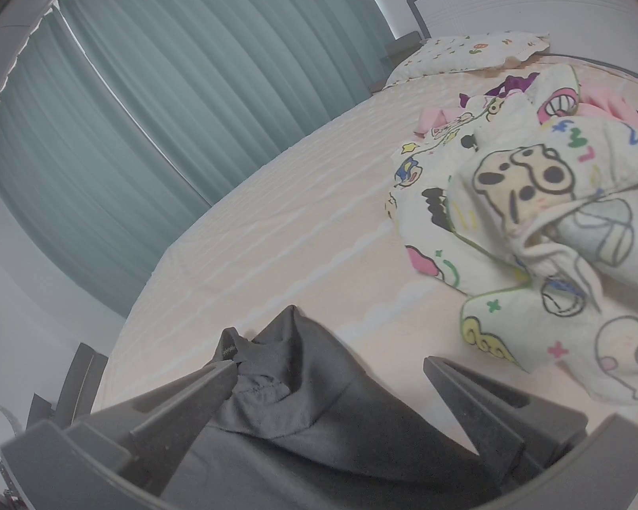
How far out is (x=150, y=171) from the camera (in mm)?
1080

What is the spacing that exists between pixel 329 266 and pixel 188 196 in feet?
4.747

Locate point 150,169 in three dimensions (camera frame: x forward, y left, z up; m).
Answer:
(1.073, 1.116, 0.568)

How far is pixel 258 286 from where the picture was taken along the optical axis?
0.248 m

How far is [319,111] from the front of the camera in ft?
3.847

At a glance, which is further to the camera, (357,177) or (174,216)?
(174,216)

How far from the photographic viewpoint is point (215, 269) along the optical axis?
1.200 ft

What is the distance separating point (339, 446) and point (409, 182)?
200 mm

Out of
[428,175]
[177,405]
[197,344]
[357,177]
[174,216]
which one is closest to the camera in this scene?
[177,405]

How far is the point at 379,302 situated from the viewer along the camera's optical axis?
14.6 cm

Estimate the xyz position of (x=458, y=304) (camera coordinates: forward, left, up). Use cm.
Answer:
(11.2, -8.9, -3.1)

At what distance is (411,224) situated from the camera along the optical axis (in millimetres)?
139

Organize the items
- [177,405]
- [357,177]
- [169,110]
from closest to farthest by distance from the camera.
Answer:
[177,405]
[357,177]
[169,110]

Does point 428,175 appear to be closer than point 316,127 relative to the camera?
Yes

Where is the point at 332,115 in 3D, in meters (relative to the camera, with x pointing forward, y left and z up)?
(1.201, -0.083, 0.921)

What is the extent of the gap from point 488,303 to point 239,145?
1.429m

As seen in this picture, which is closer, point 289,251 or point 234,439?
point 234,439

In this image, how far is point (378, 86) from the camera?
110.8cm

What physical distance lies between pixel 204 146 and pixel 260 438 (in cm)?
145.9

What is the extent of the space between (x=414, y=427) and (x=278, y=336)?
108 millimetres

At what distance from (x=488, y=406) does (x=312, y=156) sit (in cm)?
60.9

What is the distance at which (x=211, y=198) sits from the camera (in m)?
1.304

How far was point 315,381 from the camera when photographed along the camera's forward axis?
0.372 feet
